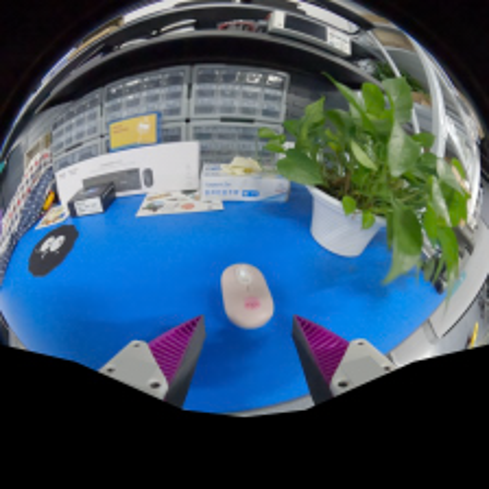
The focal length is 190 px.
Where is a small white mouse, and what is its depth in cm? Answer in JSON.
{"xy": [247, 302], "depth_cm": 20.7}
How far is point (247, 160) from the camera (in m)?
0.462
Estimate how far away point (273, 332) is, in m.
0.212
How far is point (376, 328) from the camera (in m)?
0.210
